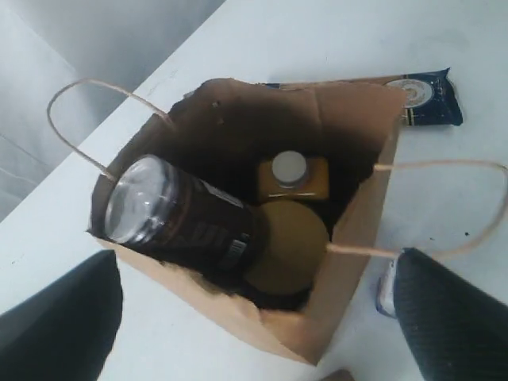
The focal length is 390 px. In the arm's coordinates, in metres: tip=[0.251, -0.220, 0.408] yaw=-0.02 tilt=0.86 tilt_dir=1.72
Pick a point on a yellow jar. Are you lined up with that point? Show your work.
Yellow jar: pixel (291, 175)
Spot straight below the gripper: (316, 351)
Offset right in the picture ≈ -0.007 m
Offset up in the picture ≈ 0.158 m
Picture right, in the arm's axes = (cos(yaw), sin(yaw)) = (cos(-0.02), sin(-0.02)) = (1.000, -0.020)
Picture up, in the arm's axes = (-sin(yaw), cos(yaw)) = (0.020, 1.000)
Move = offset right × picture right + offset up × picture up = -0.007 × (1.000, -0.020) + 0.158 × (0.020, 1.000) = (-0.004, 0.158) m
Goal = tip + move = (0.251, -0.220) + (-0.004, 0.158) = (0.247, -0.062) m
Length of the move = √((-0.004)² + 0.158²) = 0.158 m
Lined up (within 0.02 m)? 0.158 ≥ 0.02, so no
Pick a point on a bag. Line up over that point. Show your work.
Bag: pixel (357, 215)
Spot straight below the gripper: (316, 351)
Offset right in the picture ≈ 0.045 m
Offset up in the picture ≈ 0.076 m
Picture right, in the arm's axes = (cos(yaw), sin(yaw)) = (cos(-0.02), sin(-0.02)) = (1.000, -0.020)
Picture up, in the arm's axes = (-sin(yaw), cos(yaw)) = (0.020, 1.000)
Move = offset right × picture right + offset up × picture up = 0.045 × (1.000, -0.020) + 0.076 × (0.020, 1.000) = (0.047, 0.075) m
Goal = tip + move = (0.251, -0.220) + (0.047, 0.075) = (0.298, -0.145) m
Length of the move = √(0.047² + 0.075²) = 0.089 m
Lined up already (within 0.02 m)? 0.089 ≥ 0.02, so no
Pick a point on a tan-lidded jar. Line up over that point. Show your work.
Tan-lidded jar: pixel (286, 257)
Spot straight below the gripper: (316, 351)
Offset right in the picture ≈ -0.015 m
Offset up in the picture ≈ 0.070 m
Picture right, in the arm's axes = (cos(yaw), sin(yaw)) = (cos(-0.02), sin(-0.02)) = (1.000, -0.020)
Picture up, in the arm's axes = (-sin(yaw), cos(yaw)) = (0.020, 1.000)
Move = offset right × picture right + offset up × picture up = -0.015 × (1.000, -0.020) + 0.070 × (0.020, 1.000) = (-0.014, 0.070) m
Goal = tip + move = (0.251, -0.220) + (-0.014, 0.070) = (0.237, -0.150) m
Length of the move = √((-0.014)² + 0.070²) = 0.071 m
Lined up already (within 0.02 m)? 0.071 ≥ 0.02, so no
